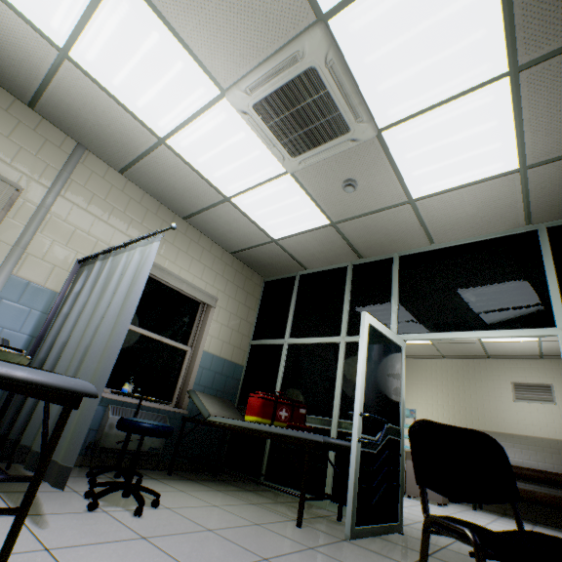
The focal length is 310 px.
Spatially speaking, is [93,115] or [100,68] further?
[93,115]

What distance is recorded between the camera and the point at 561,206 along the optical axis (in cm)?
327

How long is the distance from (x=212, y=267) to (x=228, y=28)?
10.5ft

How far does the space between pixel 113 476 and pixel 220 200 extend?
10.9 feet

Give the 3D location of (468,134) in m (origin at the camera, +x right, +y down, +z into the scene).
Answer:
(1.63, -1.27, 2.77)

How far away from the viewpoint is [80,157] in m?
3.66

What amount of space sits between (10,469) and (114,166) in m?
3.31

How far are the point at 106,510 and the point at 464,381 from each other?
8.30 metres

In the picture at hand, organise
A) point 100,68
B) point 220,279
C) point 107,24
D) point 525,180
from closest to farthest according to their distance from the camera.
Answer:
point 107,24, point 100,68, point 525,180, point 220,279

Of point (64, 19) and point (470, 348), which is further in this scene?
point (470, 348)

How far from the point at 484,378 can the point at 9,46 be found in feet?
32.5

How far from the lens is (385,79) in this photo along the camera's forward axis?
250cm

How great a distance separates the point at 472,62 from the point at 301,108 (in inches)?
50.3

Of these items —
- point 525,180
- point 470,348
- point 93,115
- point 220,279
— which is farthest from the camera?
point 470,348

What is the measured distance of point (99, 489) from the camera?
249 centimetres

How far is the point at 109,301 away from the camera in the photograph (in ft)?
7.81

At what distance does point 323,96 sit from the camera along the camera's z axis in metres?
2.63

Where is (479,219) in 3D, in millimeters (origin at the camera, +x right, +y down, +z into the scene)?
(2282, -704, 3631)

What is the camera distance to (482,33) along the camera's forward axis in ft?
7.05

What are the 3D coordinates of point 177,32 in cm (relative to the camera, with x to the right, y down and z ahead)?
(-80, -191, 249)

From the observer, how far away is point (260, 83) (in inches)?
104

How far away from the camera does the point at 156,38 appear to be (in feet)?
8.32

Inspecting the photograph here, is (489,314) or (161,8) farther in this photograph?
(489,314)
